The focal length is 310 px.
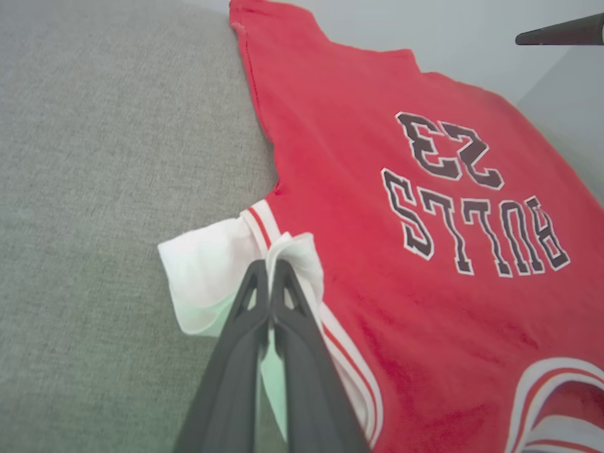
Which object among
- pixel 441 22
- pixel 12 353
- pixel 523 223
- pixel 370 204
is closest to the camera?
pixel 12 353

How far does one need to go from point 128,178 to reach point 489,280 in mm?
232

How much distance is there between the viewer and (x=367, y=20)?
0.526 m

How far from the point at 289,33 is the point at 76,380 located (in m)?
0.335

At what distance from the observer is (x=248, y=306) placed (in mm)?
83

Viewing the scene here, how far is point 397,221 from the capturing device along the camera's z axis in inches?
8.10

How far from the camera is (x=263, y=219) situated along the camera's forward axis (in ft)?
0.518

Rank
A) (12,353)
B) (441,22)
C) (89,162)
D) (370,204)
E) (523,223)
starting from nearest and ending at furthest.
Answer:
(12,353) → (89,162) → (370,204) → (523,223) → (441,22)

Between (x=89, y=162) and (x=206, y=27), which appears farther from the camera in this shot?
(x=206, y=27)

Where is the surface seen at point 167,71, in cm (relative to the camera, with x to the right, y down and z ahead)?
(-10.2, -11.8, 22.1)

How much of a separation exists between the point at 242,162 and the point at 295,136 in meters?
0.044

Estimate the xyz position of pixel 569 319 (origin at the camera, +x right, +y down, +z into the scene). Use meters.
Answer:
(0.178, 0.062, 0.216)

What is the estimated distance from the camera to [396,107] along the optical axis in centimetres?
28.2

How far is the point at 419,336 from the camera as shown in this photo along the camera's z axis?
16.8cm

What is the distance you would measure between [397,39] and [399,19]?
1.34 inches

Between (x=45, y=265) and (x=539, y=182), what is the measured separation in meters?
0.370

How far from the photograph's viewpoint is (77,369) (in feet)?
0.409

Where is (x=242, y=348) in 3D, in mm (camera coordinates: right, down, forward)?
(-13, 27, 67)

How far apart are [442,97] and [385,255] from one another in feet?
0.733

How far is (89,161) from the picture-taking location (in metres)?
0.164

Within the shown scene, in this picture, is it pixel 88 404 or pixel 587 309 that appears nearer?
pixel 88 404

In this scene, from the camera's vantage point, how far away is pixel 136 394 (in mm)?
129

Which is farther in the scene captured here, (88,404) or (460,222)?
(460,222)
